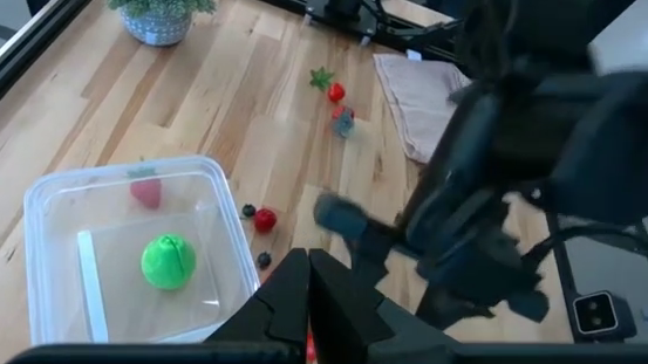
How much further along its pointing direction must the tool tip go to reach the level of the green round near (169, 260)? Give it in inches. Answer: roughly 8.5 in
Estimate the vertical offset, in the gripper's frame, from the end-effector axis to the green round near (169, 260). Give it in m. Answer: down by 0.114 m
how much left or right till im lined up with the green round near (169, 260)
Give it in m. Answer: left by 0.113 m
